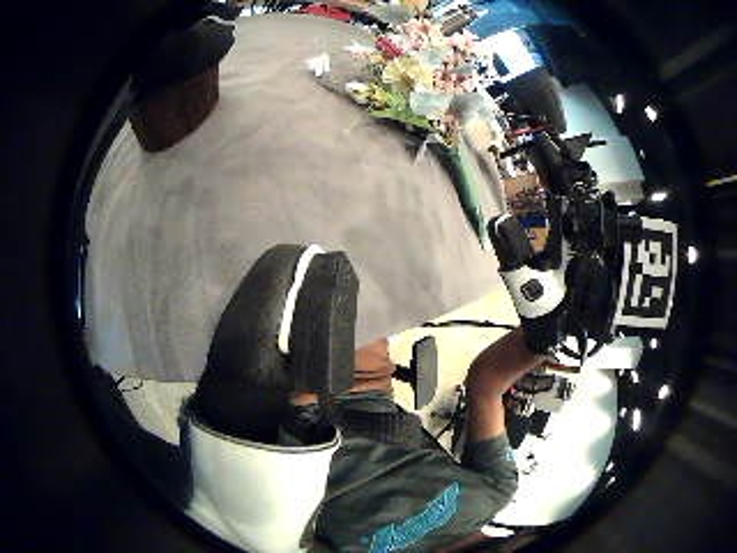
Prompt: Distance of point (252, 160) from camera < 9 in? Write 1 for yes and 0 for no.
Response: 1

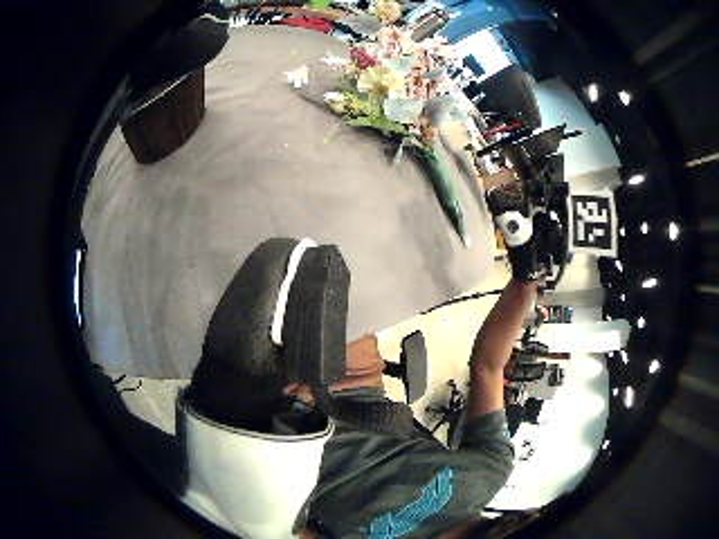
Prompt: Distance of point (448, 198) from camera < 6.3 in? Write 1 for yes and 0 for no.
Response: 0

